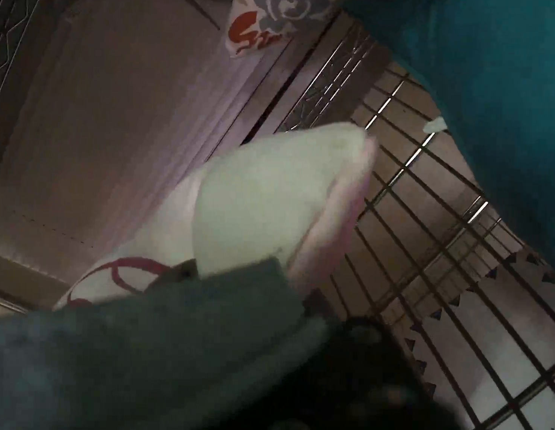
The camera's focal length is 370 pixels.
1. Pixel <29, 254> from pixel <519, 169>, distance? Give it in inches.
31.5 in.
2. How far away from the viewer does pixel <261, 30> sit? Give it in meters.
0.222 m.
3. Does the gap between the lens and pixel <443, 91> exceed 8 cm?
Yes.
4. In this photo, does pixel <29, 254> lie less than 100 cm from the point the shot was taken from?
Yes.
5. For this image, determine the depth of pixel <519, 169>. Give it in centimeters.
11.7 cm.
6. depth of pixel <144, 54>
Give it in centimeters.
50.7 cm.
